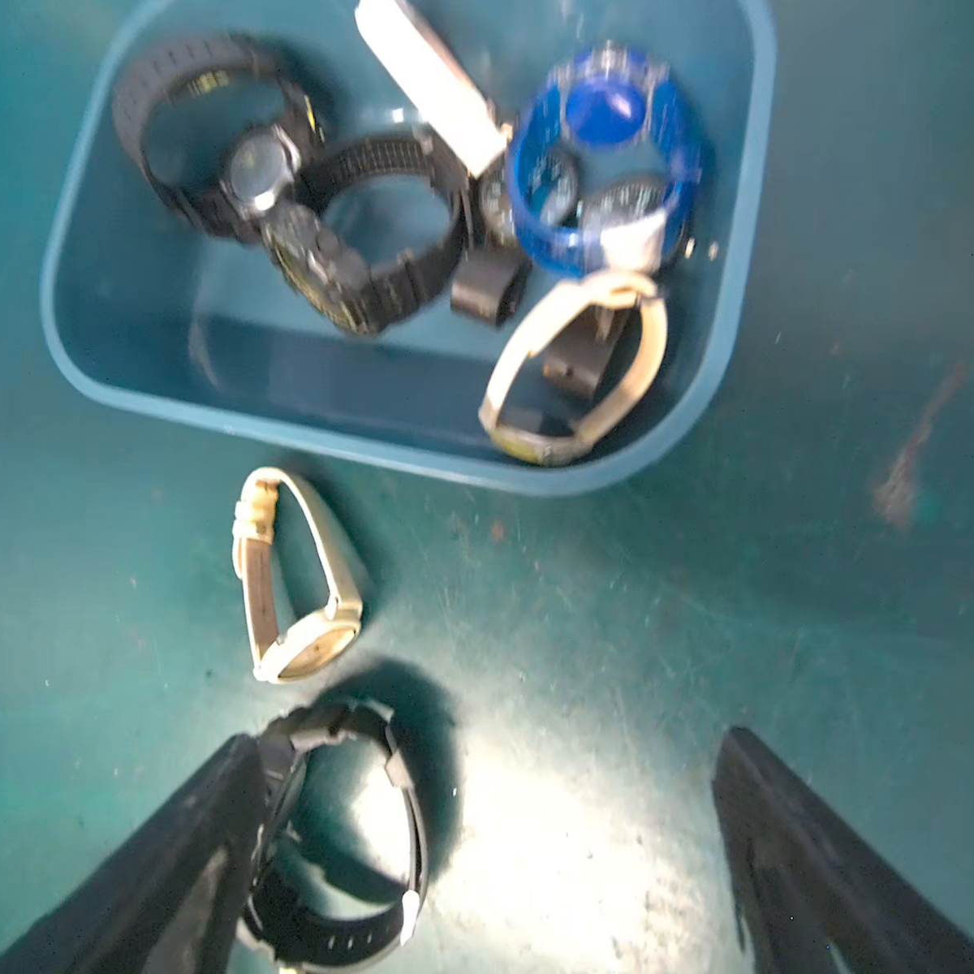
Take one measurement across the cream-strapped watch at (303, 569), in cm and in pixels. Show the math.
Physical span ≈ 4.6 cm
Edges: (241, 581), (347, 561)
Span in pixels = √((347 - 241)² + (581 - 561)²) = 108 px
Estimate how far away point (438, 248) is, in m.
0.20
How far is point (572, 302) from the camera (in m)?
0.18
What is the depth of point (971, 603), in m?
0.17
